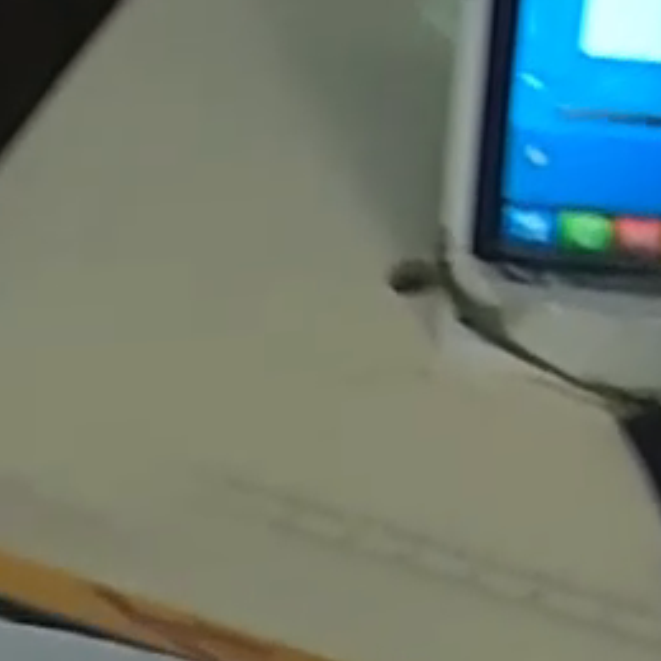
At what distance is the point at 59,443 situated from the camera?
2.137ft

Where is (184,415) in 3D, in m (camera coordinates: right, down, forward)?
(-0.065, 0.038, 0.654)

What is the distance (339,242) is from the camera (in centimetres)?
65.0

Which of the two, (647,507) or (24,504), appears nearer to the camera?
(647,507)

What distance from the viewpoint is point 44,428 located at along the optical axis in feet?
2.138

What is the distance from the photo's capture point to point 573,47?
0.544 m

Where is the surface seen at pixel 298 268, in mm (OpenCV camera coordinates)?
(-14, -27, 653)

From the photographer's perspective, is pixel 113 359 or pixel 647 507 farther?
pixel 113 359

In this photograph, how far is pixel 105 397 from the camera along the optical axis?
655 mm

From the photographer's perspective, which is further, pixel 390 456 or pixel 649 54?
pixel 390 456

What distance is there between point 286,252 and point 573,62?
16.8 centimetres

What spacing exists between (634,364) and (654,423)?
0.083 feet

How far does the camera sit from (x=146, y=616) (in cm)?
56.2

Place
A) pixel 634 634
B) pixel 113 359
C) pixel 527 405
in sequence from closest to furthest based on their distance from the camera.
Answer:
pixel 634 634, pixel 527 405, pixel 113 359

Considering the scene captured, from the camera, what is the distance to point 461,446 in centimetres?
60.8

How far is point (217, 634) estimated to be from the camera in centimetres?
55.3

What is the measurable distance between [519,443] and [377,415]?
0.067m

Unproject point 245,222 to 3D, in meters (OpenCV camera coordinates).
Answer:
(-0.038, -0.048, 0.663)

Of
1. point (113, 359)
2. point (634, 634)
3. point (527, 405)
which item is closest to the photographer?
point (634, 634)

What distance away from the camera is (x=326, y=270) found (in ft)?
2.131

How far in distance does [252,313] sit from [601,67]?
195 mm

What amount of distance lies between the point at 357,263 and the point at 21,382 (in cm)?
15.7

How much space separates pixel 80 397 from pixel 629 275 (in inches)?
9.67
